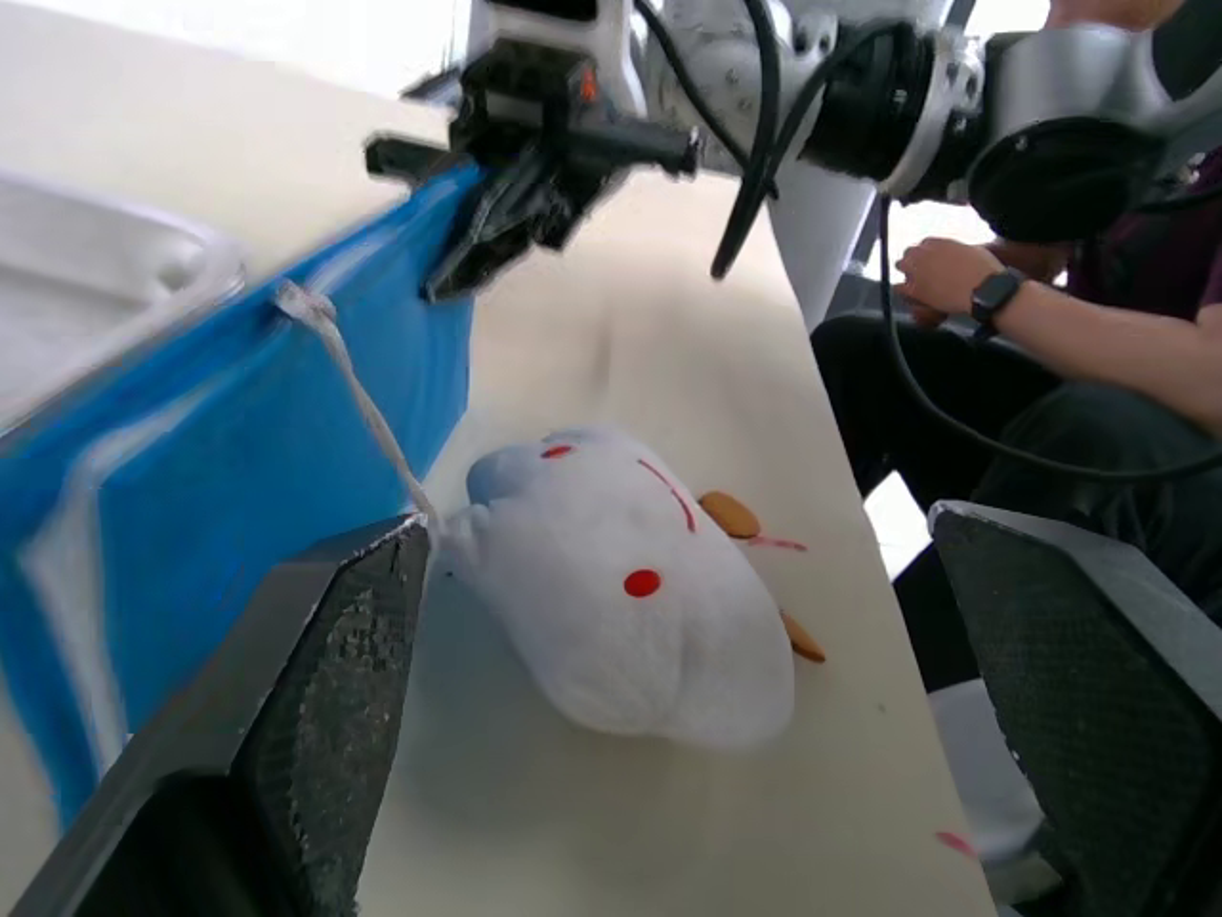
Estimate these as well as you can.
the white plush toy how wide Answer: 2.4 inches.
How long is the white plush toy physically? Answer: 3.5 inches.
